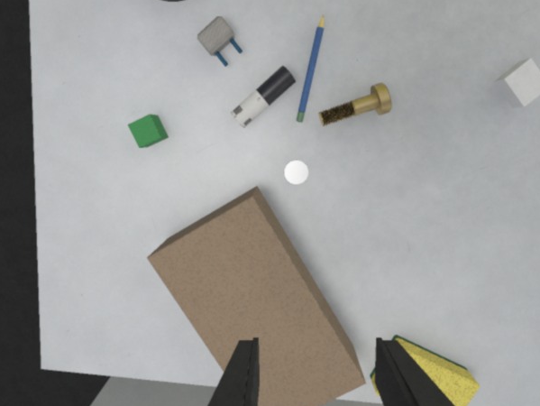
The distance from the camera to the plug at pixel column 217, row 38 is 34.6 cm.
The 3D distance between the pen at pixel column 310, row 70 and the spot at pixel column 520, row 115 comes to 22.1 cm.
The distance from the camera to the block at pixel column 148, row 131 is 35.9 cm.
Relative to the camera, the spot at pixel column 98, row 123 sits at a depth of 38.5 cm.
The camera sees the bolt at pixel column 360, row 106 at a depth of 35.1 cm.
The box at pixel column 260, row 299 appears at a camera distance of 34.5 cm.
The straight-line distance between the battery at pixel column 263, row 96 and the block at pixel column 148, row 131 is 12.0 cm.
